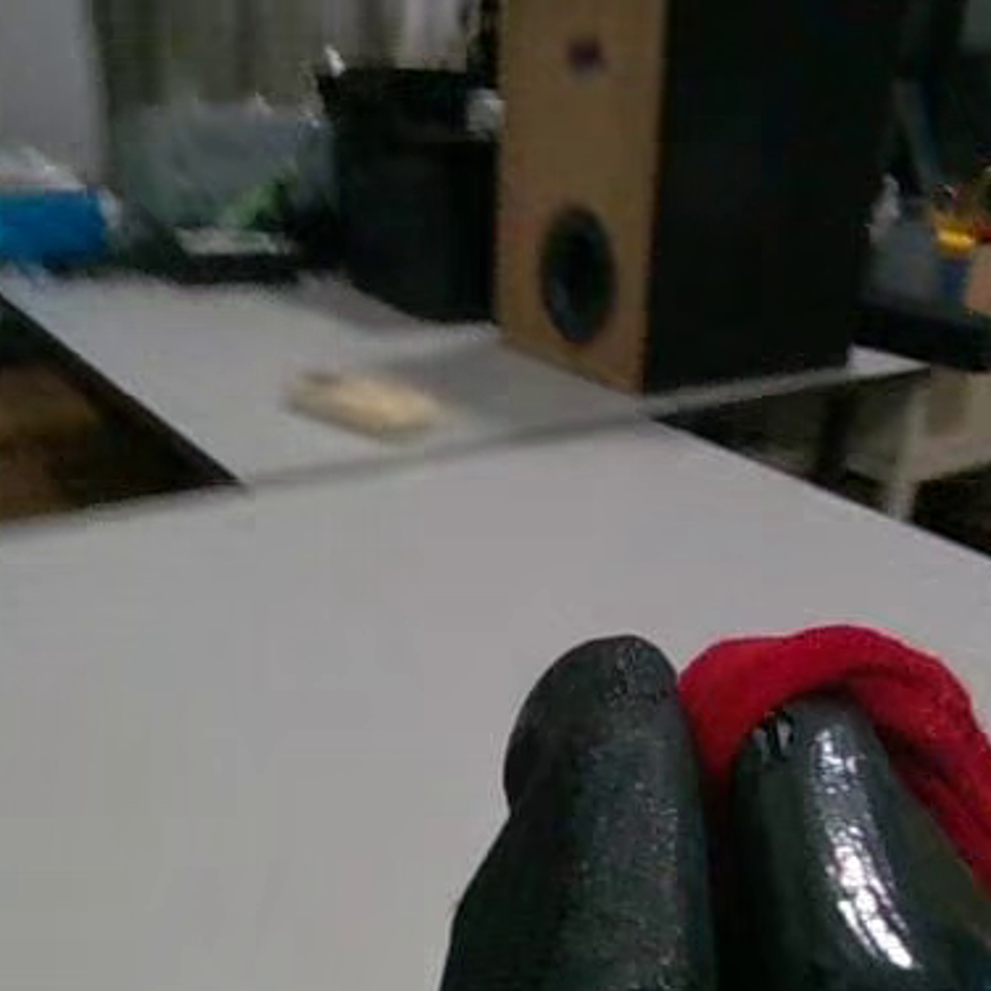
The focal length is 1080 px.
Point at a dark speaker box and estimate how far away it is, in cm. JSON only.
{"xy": [660, 159], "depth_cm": 79.9}
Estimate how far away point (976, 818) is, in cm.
8.5
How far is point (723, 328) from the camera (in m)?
0.892
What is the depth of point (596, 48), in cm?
82.2
